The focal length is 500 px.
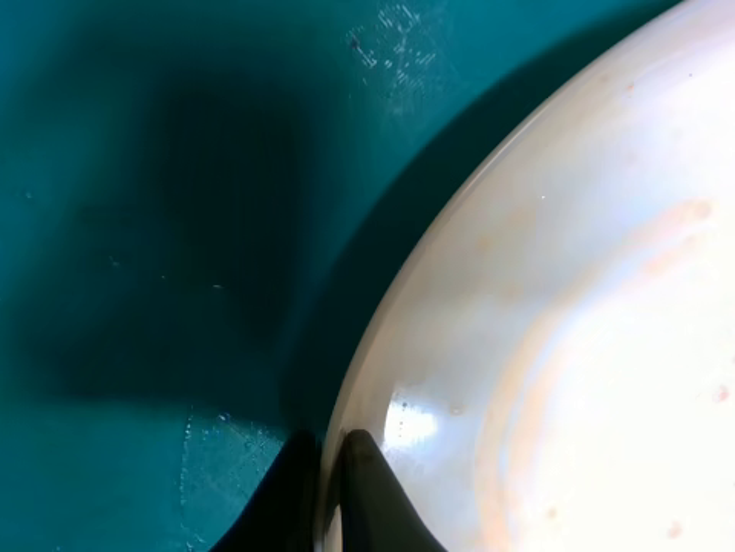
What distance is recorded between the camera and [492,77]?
0.085 metres

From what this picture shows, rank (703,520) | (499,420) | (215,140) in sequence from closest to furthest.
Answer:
1. (215,140)
2. (499,420)
3. (703,520)

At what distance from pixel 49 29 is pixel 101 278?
0.040 meters

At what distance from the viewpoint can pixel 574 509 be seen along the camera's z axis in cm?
11.5

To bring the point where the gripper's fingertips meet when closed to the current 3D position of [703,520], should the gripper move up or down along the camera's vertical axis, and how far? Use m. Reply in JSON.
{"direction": "down", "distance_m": 0.025}

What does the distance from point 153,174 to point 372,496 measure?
61mm

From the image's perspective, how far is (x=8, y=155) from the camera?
0.076 meters

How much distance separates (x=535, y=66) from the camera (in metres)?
0.086

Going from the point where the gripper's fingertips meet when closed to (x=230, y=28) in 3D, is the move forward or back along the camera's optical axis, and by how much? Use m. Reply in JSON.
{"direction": "back", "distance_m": 0.018}

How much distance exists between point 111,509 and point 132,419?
2.2 centimetres

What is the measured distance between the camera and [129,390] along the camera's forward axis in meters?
0.092

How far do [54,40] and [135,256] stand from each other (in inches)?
1.41

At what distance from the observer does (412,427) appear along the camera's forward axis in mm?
99

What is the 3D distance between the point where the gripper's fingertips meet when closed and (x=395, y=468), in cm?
1.6

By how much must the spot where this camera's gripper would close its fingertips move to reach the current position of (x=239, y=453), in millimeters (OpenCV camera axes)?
(-18, 2, 5)

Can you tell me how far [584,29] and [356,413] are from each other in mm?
78

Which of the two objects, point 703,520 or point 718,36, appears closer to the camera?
point 718,36

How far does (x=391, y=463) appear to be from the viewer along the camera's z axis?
0.101 metres

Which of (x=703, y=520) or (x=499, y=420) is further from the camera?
(x=703, y=520)

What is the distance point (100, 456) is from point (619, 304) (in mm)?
106

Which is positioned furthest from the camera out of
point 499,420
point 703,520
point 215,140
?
point 703,520

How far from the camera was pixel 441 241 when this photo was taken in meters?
0.089

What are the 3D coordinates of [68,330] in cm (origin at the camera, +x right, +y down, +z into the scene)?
(-5.5, 1.0, 8.6)

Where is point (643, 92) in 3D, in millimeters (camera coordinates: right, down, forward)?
(47, -31, 88)

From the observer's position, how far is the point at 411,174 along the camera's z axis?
0.288 ft

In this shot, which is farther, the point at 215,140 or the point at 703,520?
the point at 703,520

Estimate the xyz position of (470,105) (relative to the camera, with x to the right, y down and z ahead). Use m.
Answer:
(0.017, -0.029, 0.086)
